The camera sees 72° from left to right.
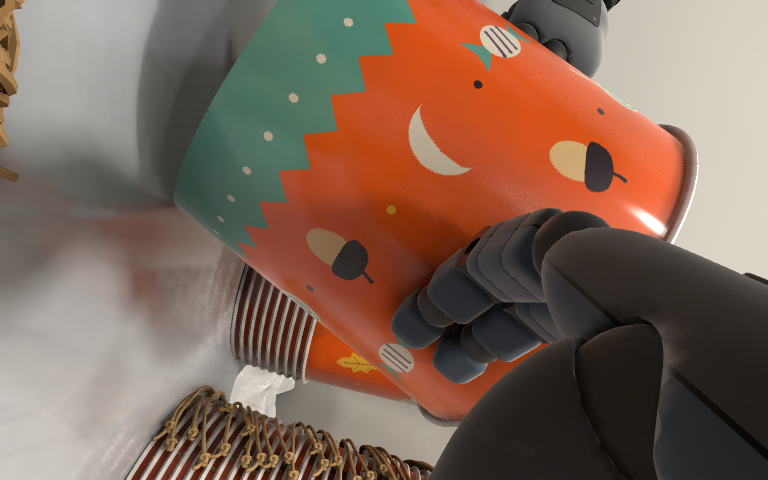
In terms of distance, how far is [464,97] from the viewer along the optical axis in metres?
0.170

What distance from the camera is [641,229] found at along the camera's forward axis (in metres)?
0.175

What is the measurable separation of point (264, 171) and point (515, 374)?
0.406 ft

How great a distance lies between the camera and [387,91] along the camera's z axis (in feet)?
0.546

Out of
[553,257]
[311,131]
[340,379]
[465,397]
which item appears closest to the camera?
[553,257]

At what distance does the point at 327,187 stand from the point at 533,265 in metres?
0.079

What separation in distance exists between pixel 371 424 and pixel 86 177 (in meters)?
0.504

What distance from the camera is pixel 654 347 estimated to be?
0.066 metres

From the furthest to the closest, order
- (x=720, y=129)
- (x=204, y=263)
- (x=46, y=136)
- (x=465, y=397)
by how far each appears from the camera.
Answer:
(x=720, y=129) > (x=204, y=263) > (x=465, y=397) > (x=46, y=136)

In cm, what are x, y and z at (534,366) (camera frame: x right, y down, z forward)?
(2.1, 1.8, 7.4)

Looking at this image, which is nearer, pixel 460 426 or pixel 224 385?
pixel 460 426

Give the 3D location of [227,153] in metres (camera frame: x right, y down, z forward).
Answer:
(-0.052, -0.029, 0.178)

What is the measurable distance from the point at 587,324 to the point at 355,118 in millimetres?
107

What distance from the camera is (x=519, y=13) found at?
0.309m

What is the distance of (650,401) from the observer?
2.46 inches

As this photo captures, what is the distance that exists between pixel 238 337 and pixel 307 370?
56mm

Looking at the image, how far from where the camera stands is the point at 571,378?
0.226 ft

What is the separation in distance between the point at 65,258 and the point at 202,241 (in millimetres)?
108

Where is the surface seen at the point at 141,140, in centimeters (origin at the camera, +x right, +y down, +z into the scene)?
(-8.7, -3.6, 19.0)

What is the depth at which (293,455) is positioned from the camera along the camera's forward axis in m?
0.306

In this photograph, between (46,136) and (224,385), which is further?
(224,385)

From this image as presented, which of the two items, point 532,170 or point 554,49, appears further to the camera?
point 554,49

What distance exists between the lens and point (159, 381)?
0.916ft
